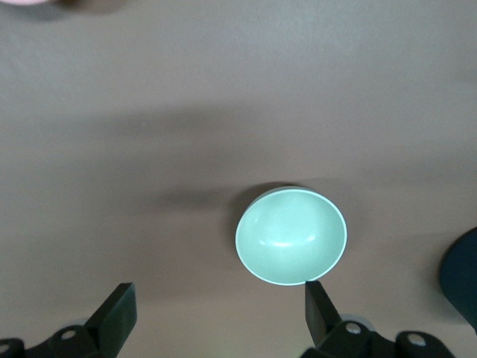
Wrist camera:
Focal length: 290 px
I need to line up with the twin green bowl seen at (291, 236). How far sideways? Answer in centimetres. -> right 8.2 centimetres
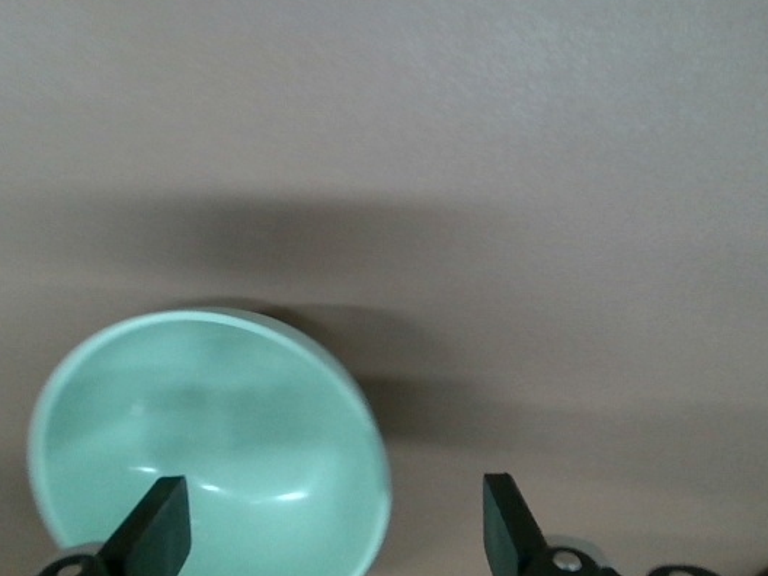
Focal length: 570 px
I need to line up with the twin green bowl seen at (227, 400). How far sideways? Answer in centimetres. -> left 5.3 centimetres
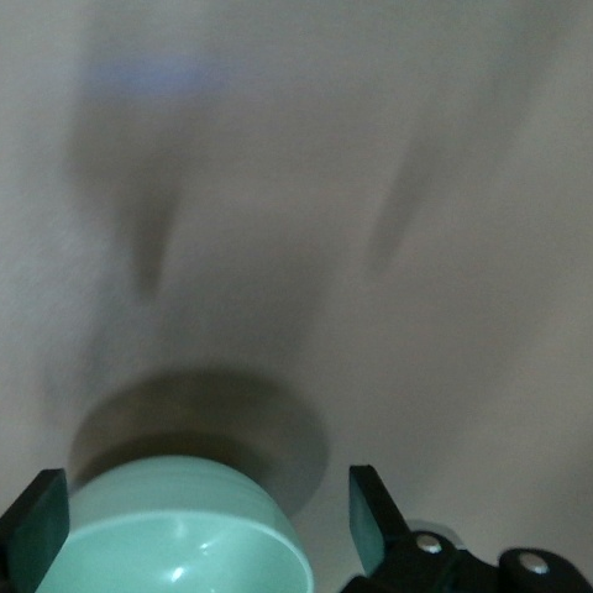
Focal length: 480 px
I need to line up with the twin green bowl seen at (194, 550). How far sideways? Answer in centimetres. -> left 1.4 centimetres
